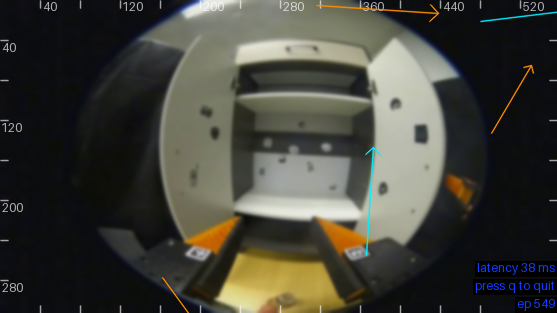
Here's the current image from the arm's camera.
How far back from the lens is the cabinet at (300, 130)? The cabinet at (300, 130) sits about 24.9 inches away.
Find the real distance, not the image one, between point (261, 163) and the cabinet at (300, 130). I get 10.4 inches.
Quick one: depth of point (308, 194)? Maybe 24.2 inches.
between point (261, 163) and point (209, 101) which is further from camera I think point (261, 163).
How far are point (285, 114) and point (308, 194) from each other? Straight line: 17.3 inches.
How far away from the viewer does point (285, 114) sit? Its depth is about 25.0 inches.
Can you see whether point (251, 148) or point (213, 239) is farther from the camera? It's point (251, 148).
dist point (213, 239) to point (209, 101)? 13.4 inches or so.
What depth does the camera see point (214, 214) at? The depth is 13.3 inches.
